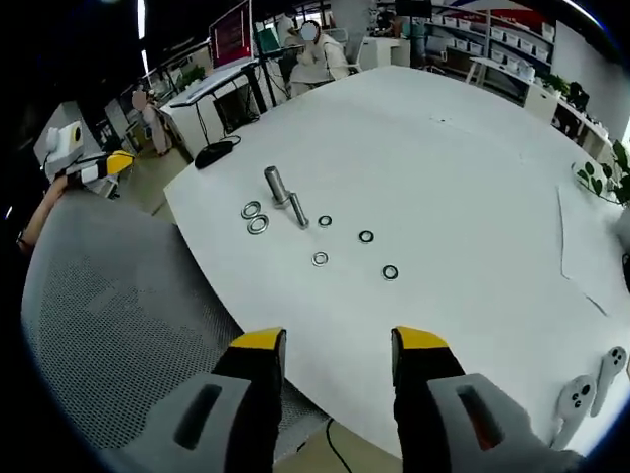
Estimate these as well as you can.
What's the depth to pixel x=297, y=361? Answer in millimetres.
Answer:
Maybe 196 mm.
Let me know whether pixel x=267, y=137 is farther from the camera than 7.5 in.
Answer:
yes
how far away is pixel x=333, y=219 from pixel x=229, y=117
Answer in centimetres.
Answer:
About 261.1 cm, straight-line.
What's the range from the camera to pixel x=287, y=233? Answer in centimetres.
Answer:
I'd say 29.2 cm.
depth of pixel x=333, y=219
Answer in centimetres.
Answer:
Roughly 29.0 cm from the viewpoint.
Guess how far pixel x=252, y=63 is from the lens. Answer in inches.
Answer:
About 18.7 in.
